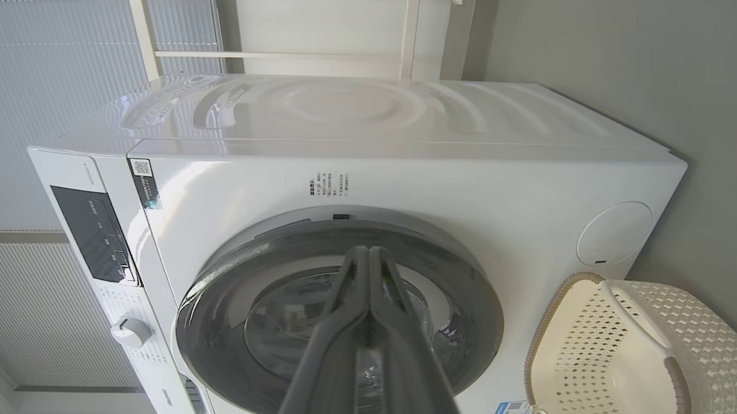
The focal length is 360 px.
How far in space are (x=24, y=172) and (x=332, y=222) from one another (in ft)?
4.23

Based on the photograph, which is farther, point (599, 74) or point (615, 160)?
point (599, 74)

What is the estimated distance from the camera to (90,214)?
16.51 inches

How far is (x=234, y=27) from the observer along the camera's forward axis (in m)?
0.90

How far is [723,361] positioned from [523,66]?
0.64 metres

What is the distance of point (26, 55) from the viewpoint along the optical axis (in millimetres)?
899

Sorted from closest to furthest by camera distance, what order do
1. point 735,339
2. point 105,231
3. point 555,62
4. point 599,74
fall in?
point 735,339 → point 105,231 → point 599,74 → point 555,62

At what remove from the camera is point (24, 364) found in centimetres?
154.7

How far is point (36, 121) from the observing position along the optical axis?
0.99m

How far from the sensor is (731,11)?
35.8 cm

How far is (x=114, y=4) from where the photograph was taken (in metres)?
0.86

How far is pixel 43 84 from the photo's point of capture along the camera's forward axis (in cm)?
94.2

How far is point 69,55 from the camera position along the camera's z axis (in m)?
0.91

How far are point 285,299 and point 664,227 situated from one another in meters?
0.51

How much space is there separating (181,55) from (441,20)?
695 mm

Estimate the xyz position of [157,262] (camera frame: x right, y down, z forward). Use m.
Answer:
(-0.273, 0.072, 0.449)

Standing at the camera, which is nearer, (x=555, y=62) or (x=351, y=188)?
(x=351, y=188)

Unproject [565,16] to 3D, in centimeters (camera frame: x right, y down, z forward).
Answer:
(35.7, -34.5, 62.9)

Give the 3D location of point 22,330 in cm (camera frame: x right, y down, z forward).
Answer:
(-148.8, 53.6, 143.1)

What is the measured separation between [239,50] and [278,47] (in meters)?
0.11

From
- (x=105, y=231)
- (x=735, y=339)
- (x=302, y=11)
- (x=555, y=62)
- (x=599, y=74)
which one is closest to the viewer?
(x=735, y=339)

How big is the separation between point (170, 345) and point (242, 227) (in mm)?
252

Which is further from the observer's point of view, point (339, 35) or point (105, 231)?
point (339, 35)
